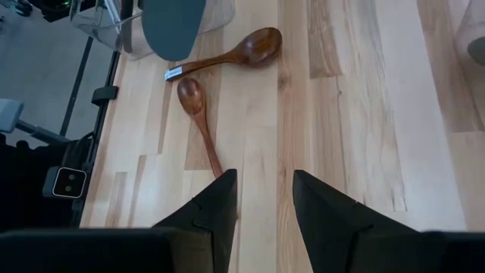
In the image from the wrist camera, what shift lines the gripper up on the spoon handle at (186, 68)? Adjust 10.2 centimetres left and 2.1 centimetres up.
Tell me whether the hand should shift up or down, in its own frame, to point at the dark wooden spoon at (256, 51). Go up.
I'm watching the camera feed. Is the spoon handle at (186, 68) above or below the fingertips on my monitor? The spoon handle at (186, 68) appears above the fingertips in the image.
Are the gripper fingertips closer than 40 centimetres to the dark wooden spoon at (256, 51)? yes
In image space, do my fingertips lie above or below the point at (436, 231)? In the picture, the fingertips are above the point at (436, 231).
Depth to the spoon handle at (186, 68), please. About 39.4 centimetres from the camera.
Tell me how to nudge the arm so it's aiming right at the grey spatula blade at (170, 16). Correction is 10.6 centimetres left and 9.3 centimetres up.
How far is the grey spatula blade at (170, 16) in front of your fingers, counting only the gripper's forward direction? Still 26.6 centimetres.
